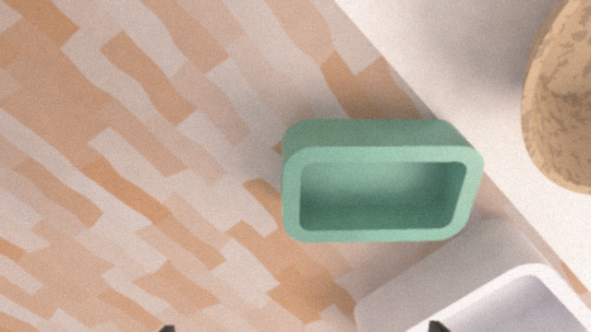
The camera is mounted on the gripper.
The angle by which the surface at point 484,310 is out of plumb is 90 deg.
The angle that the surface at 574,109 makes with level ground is 57 deg.
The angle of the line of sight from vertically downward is 32 deg.
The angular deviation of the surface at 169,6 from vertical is 90 deg.
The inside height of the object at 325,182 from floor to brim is 1.7 centimeters.
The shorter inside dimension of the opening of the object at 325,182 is 3.3 centimeters.
